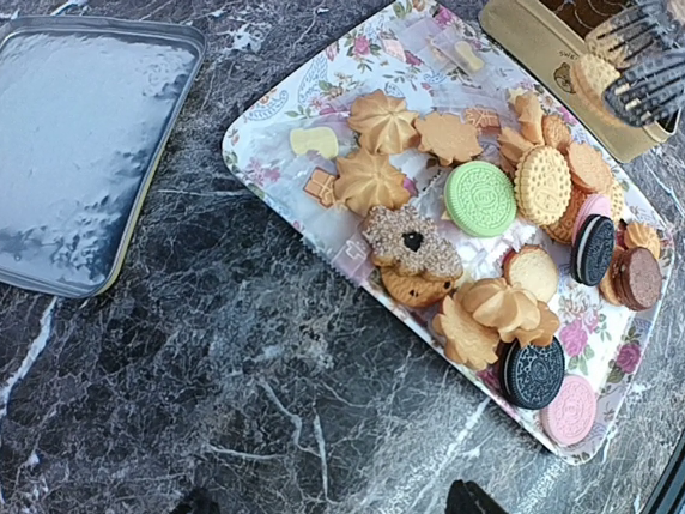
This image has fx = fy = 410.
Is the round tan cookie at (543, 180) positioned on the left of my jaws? no
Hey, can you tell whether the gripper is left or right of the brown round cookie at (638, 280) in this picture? left
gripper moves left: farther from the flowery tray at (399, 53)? yes
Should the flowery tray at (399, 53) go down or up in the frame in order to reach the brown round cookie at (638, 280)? down
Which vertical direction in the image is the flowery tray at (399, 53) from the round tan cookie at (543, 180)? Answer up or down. up
